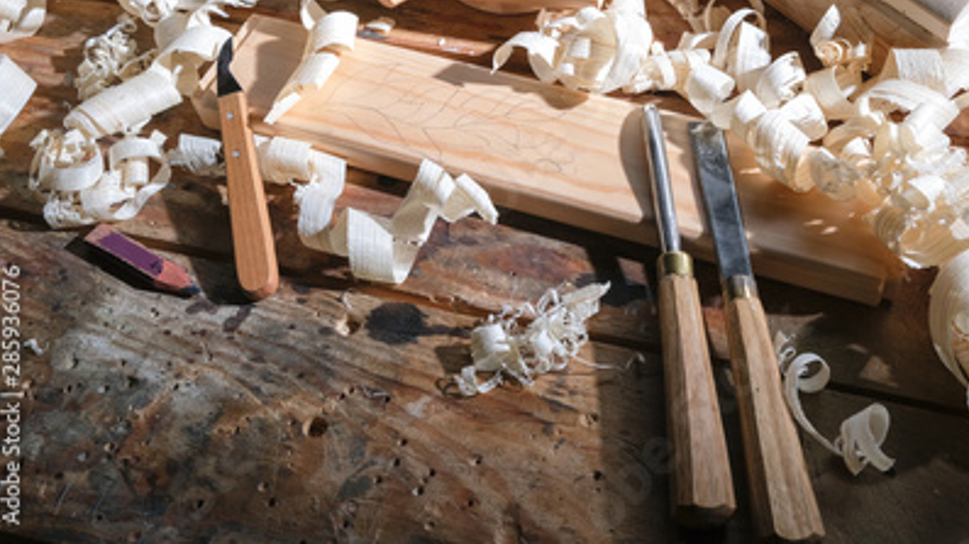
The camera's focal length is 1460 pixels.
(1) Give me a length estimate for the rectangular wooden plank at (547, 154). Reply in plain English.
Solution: Probably 402 millimeters.
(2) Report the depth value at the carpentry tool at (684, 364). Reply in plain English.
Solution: I'd estimate 735 millimeters.
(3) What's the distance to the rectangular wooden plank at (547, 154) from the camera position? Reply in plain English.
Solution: 843 millimeters or so.
